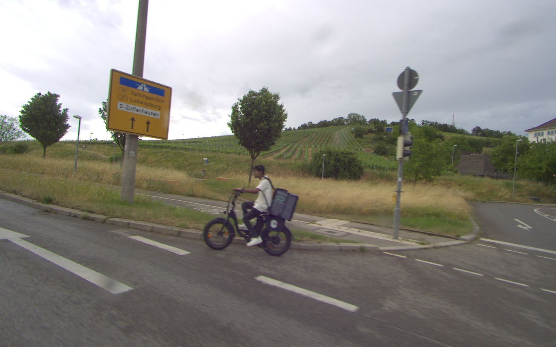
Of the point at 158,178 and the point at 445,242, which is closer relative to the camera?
the point at 445,242

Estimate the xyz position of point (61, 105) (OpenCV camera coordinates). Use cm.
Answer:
(-2256, -684, 3239)

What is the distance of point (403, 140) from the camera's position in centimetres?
816

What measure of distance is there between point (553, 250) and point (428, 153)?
19.7 m

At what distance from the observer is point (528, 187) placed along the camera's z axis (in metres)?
40.1

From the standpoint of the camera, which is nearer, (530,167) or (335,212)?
(335,212)

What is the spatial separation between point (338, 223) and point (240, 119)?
9.50 m

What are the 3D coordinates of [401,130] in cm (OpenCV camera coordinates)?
(347, -117, 849)

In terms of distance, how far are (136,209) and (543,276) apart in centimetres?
964

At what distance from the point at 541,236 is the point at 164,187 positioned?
17.2 metres

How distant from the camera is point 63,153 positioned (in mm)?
55539

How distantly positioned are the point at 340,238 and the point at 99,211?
5.95 m

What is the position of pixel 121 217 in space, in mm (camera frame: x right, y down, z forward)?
(-3671, 997, 7212)

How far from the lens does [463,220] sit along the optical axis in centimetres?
1336

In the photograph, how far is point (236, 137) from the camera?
17946mm

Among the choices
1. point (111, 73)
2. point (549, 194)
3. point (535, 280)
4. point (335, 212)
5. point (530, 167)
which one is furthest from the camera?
point (530, 167)

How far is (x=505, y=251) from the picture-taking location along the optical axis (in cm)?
838

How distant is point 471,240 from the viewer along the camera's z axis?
909cm

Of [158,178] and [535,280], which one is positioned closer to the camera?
[535,280]

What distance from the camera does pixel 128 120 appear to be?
975 cm

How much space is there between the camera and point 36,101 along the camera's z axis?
30.0 m

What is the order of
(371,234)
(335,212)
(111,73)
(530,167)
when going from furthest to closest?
(530,167) → (335,212) → (111,73) → (371,234)

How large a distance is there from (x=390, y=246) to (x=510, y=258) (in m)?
3.09
